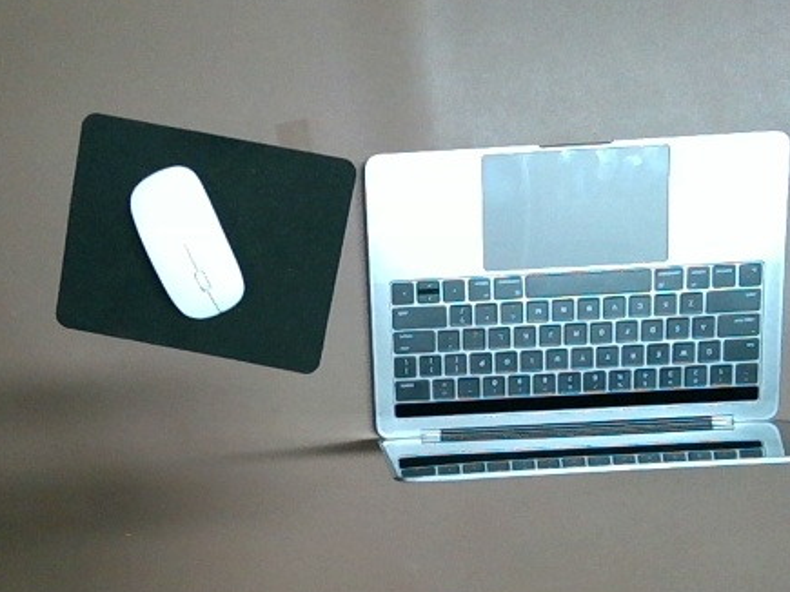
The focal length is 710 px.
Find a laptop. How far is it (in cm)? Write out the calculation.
Pixel: (578, 296)
Opposite edges: (371, 319), (781, 295)
Size in the image = √((781 - 371)² + (319 - 295)²) = 411 px
Physical size ≈ 30.1 cm
Distance from the camera = focal length · physical size / size in the image = 710 · 30.1 / 411 = 52.0 cm
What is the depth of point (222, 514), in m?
0.559
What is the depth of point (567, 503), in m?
0.546
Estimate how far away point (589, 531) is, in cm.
54.9
